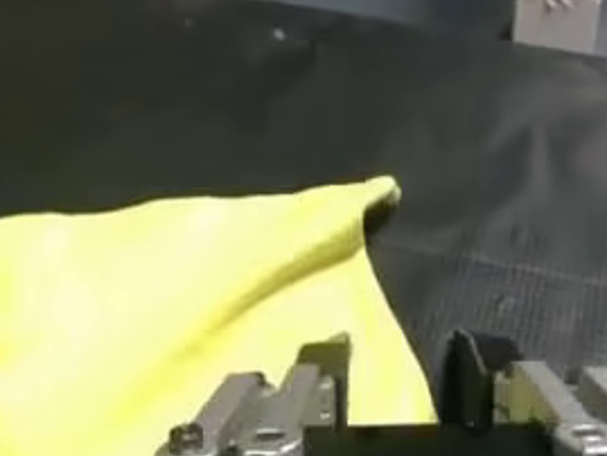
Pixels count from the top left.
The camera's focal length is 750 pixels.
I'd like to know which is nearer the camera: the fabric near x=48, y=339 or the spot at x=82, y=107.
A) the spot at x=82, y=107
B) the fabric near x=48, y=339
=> B) the fabric near x=48, y=339
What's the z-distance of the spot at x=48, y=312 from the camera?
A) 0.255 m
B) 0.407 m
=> A) 0.255 m
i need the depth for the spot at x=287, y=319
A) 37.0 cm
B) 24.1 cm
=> B) 24.1 cm
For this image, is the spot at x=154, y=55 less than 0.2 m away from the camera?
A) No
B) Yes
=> A) No
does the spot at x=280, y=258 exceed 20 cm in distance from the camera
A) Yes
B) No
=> A) Yes
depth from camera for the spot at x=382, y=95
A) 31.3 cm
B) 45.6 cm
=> A) 31.3 cm
